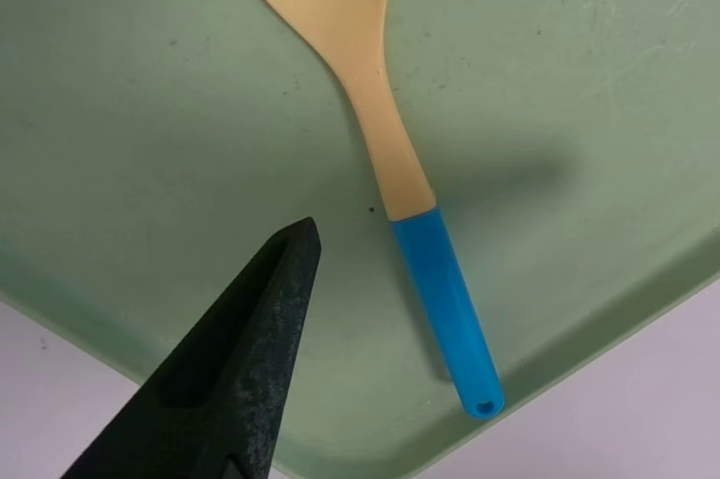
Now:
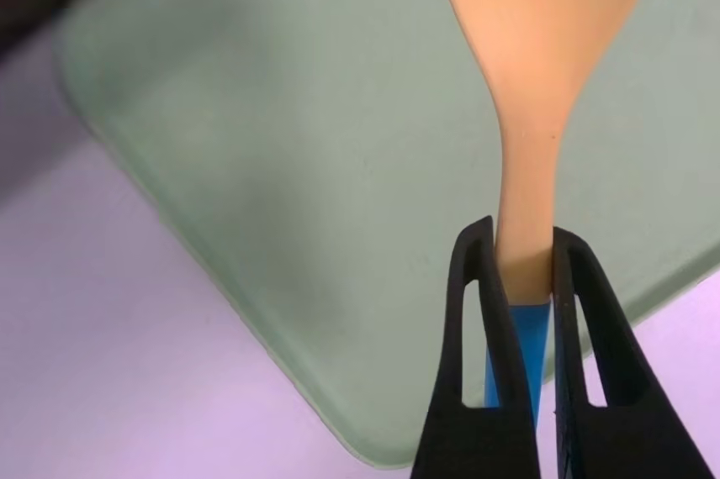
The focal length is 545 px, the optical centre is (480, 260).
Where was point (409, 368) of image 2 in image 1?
[361, 362]
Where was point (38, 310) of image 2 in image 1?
out of view
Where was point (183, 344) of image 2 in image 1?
out of view
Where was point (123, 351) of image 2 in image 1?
out of view
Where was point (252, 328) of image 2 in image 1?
[97, 337]
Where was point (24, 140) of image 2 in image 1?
out of view
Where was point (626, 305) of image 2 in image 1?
[694, 240]
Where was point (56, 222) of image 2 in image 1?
out of view
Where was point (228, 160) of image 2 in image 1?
out of view
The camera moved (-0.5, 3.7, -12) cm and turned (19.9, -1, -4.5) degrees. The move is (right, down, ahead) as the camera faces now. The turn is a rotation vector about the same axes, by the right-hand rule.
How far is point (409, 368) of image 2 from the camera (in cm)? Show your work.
Same point in image 1: (361, 362)
Lens distortion: small
Without the rotation = (361, 362) rotated by (-19.9, 1, 4.5) degrees = (339, 568)
Parallax in y = 568 − 368 = 200 px
Pixels from centre = 568 − 260 = 308 px
Depth = (focal length × move down − pixels from centre × move ahead) / parallax = (545 × 3.7 − 308 × (-12)) / 200 = (2016.5 − (-3696)) / 200 = 5712.5 / 200 = 28.6 cm
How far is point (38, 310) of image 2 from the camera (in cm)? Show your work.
Same point in image 1: out of view, so can't triangulate
Depth by eye ≈ 26.2 cm
